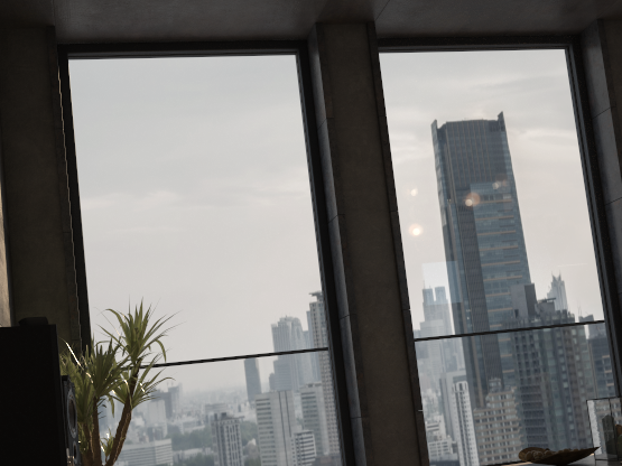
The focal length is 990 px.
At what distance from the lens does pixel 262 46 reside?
6288 mm

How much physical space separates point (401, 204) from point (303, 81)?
39.2 inches

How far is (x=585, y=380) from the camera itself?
6.35 meters

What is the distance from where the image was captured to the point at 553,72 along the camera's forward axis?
22.1ft

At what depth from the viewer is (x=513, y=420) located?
20.3 ft

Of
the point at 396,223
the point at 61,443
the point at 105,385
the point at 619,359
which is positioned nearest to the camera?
the point at 61,443

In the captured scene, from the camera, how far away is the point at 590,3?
20.6ft

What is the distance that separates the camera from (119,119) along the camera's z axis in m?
6.04

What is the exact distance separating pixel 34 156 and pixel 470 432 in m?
3.09

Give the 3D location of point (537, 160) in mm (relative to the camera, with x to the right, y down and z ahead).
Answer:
(1509, -480, 6585)

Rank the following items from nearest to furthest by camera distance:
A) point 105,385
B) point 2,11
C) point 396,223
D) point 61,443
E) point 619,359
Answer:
point 61,443 < point 105,385 < point 2,11 < point 396,223 < point 619,359

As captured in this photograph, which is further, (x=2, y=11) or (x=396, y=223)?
(x=396, y=223)

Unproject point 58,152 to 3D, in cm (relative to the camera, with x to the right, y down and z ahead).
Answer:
(-141, -45, 562)

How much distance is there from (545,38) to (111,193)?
10.1 ft

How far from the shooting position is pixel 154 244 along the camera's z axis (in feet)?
19.5

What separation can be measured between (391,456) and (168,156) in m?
2.24

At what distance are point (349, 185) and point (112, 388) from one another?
1980 millimetres

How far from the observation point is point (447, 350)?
20.3ft

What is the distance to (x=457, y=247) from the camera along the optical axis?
634 cm

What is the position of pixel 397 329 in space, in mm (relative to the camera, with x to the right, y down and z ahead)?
(515, 579, 5867)

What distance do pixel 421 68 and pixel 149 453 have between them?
300 cm

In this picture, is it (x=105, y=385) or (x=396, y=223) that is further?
(x=396, y=223)

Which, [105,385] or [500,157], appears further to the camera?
[500,157]
